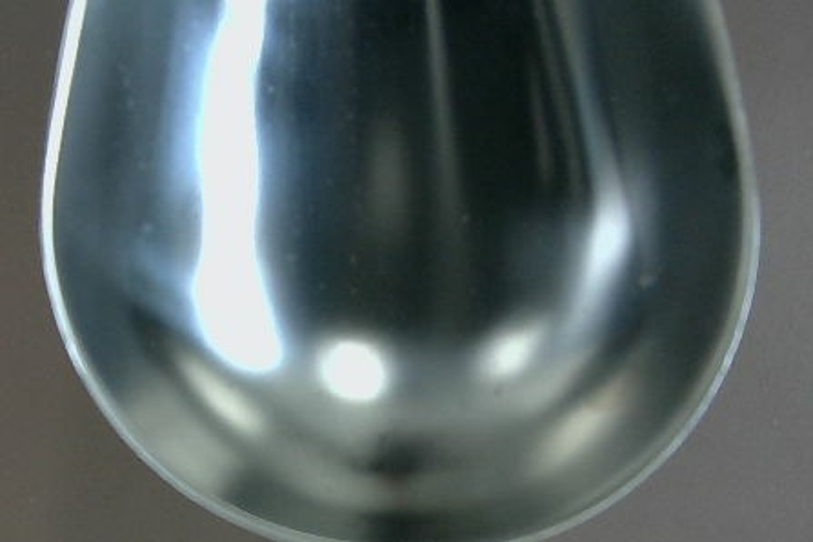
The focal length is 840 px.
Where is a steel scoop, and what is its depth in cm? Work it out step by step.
Position in the image: (399, 219)
Edges: (82, 377), (721, 377)
Span in pixels = 721 − 82 = 639 px
Real span ≈ 9.9 cm
Distance from the camera = focal length × real span / span in pixels = 840 × 9.9 / 639 = 13.0 cm
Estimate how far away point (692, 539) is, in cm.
32.2
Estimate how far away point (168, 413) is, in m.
0.130
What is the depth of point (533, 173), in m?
0.141
